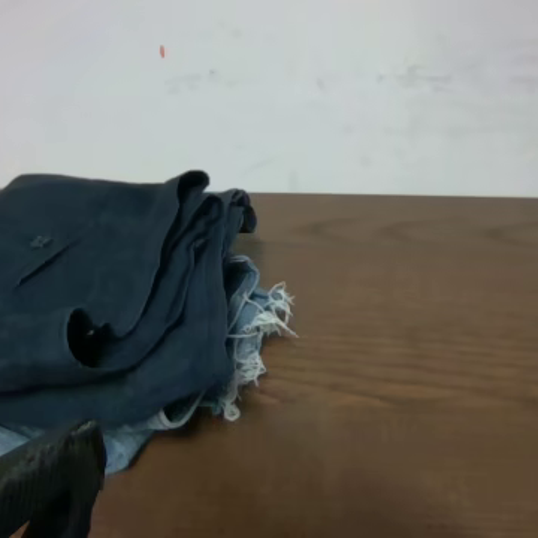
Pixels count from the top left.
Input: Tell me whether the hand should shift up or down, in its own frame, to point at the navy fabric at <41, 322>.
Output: Down.
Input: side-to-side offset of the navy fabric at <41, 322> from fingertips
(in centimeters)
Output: Left by 14 cm.
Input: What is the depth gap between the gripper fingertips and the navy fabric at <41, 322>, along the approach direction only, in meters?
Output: Approx. 0.12 m.
